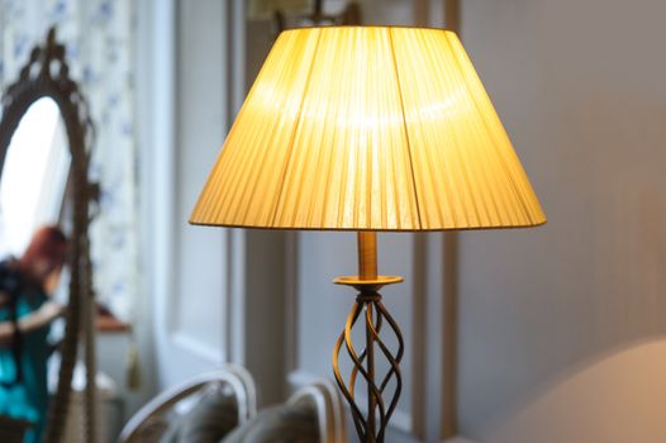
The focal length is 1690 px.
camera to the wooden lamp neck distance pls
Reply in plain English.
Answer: Roughly 2.03m from the viewpoint.
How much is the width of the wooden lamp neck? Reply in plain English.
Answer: The wooden lamp neck: about 0.02m.
